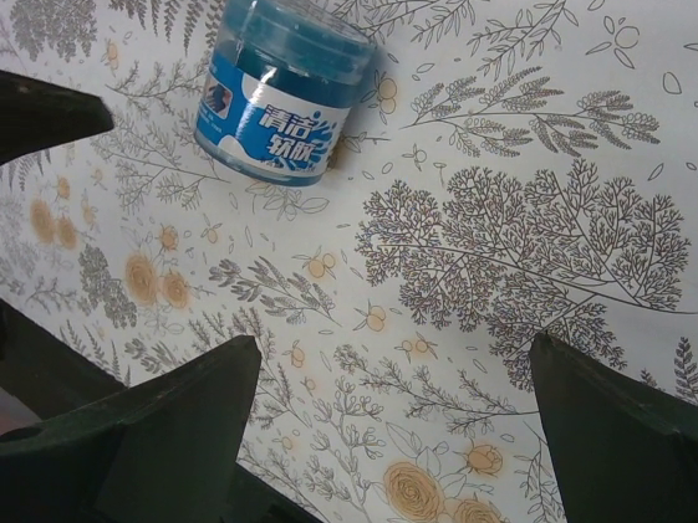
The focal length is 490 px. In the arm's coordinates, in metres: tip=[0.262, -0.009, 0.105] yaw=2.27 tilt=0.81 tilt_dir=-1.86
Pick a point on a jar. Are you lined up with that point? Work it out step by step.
Jar: at (289, 65)
Spot straight below the gripper: (498, 284)
Error right in the picture ≈ -0.071 m
Error up in the picture ≈ 0.093 m
Picture right, in the arm's axes = (cos(yaw), sin(yaw)) = (cos(2.27), sin(2.27)) = (-0.644, 0.765)
Picture up, in the arm's axes = (-sin(yaw), cos(yaw)) = (-0.765, -0.644)
Move = error right × picture right + error up × picture up = -0.071 × (-0.644, 0.765) + 0.093 × (-0.765, -0.644) = (-0.025, -0.114) m
Goal = tip + move = (0.262, -0.009) + (-0.025, -0.114) = (0.237, -0.123) m
Length of the move = √((-0.025)² + (-0.114)²) = 0.117 m
Lined up (within 0.02 m)? 0.117 ≥ 0.02, so no
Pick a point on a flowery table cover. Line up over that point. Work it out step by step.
Flowery table cover: at (565, 158)
Spot straight below the gripper: (498, 284)
Error right in the picture ≈ 0.026 m
Error up in the picture ≈ 0.058 m
Picture right, in the arm's axes = (cos(yaw), sin(yaw)) = (cos(2.27), sin(2.27)) = (-0.644, 0.765)
Picture up, in the arm's axes = (-sin(yaw), cos(yaw)) = (-0.765, -0.644)
Move = error right × picture right + error up × picture up = 0.026 × (-0.644, 0.765) + 0.058 × (-0.765, -0.644) = (-0.061, -0.017) m
Goal = tip + move = (0.262, -0.009) + (-0.061, -0.017) = (0.201, -0.026) m
Length of the move = √((-0.061)² + (-0.017)²) = 0.063 m
Lined up already (within 0.02 m)? 0.063 ≥ 0.02, so no
